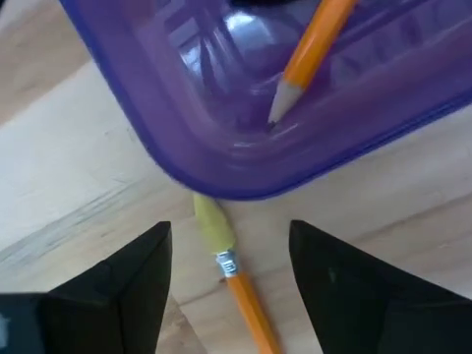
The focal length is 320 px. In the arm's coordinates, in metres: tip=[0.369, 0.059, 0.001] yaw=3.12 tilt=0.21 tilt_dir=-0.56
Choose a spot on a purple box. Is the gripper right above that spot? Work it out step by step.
Purple box: at (190, 54)
Where the gripper would land: (235, 228)
Gap right in the picture ≈ -0.015 m
Gap up in the picture ≈ 0.059 m
Picture right, in the arm's axes = (cos(yaw), sin(yaw)) = (cos(3.12), sin(3.12)) = (-1.000, 0.022)
Picture up, in the arm's axes = (-sin(yaw), cos(yaw)) = (-0.022, -1.000)
Move = gap right × picture right + gap up × picture up = -0.015 × (-1.000, 0.022) + 0.059 × (-0.022, -1.000) = (0.014, -0.059) m
Target = tip + move = (0.369, 0.059) + (0.014, -0.059) = (0.383, 0.000) m
Distance to move = √(0.014² + (-0.059)²) = 0.061 m
Lined up (within 0.02 m)? 0.061 ≥ 0.02, so no
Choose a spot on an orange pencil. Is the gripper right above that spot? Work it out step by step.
Orange pencil: at (317, 42)
Where the gripper would land: (235, 228)
Gap right in the picture ≈ 0.022 m
Gap up in the picture ≈ 0.060 m
Picture right, in the arm's axes = (cos(yaw), sin(yaw)) = (cos(3.12), sin(3.12)) = (-1.000, 0.022)
Picture up, in the arm's axes = (-sin(yaw), cos(yaw)) = (-0.022, -1.000)
Move = gap right × picture right + gap up × picture up = 0.022 × (-1.000, 0.022) + 0.060 × (-0.022, -1.000) = (-0.023, -0.060) m
Target = tip + move = (0.369, 0.059) + (-0.023, -0.060) = (0.346, -0.001) m
Distance to move = √((-0.023)² + (-0.060)²) = 0.064 m
Lined up (within 0.02 m)? 0.064 ≥ 0.02, so no
